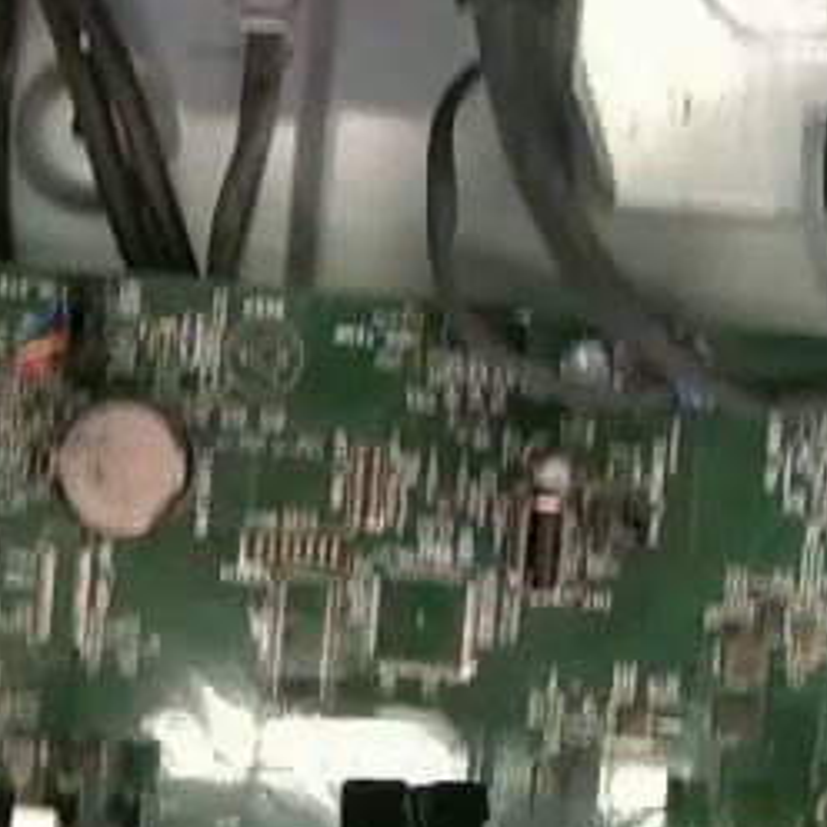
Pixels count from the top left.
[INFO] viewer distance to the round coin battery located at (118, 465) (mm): 206
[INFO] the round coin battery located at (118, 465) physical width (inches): 0.9
